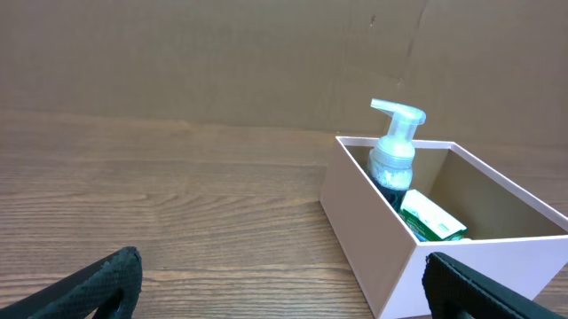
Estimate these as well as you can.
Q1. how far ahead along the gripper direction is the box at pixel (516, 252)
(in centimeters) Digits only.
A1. 11.3

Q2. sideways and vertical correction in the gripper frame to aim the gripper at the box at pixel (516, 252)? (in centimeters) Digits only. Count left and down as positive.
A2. -19.7, 10.5

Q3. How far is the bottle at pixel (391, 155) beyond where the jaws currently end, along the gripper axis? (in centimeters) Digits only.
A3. 20.0

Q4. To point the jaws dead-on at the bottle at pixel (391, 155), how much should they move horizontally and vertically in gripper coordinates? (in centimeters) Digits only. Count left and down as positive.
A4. -11.1, 5.5

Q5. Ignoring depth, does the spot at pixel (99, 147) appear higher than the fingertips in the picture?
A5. yes

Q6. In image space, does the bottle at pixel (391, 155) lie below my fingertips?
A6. no

